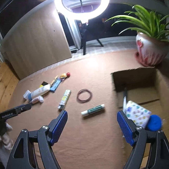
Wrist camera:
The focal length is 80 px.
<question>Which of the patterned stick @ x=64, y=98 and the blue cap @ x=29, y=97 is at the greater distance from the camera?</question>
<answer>The blue cap</answer>
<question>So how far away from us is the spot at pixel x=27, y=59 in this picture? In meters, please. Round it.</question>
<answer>Approximately 0.48 m</answer>
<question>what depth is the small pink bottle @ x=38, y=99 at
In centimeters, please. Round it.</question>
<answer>Approximately 32 cm</answer>
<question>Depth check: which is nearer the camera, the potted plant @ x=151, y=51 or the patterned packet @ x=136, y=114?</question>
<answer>The patterned packet</answer>
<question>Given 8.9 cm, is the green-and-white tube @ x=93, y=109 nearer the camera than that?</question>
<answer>No</answer>
